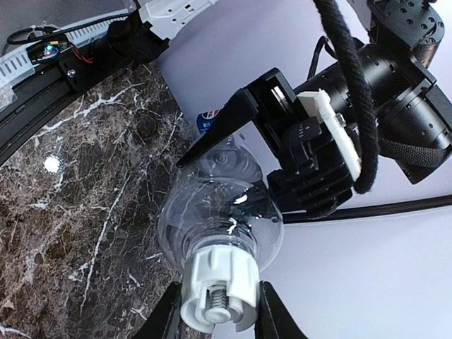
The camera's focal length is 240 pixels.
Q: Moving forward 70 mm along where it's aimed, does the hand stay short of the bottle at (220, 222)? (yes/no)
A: No
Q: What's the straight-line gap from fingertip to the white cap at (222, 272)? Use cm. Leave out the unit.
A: 1.9
